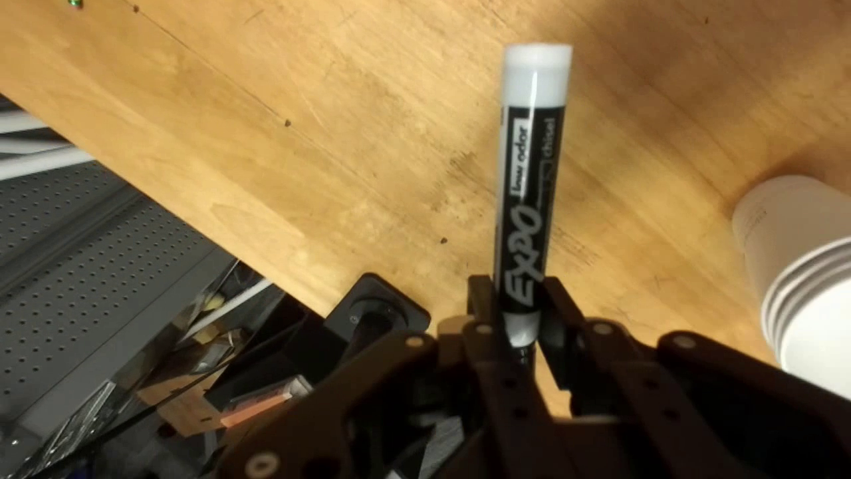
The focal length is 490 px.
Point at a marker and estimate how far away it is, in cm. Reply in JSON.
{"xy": [536, 64], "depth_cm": 12.6}
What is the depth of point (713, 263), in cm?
35.4
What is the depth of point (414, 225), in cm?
39.4
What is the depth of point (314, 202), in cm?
40.5
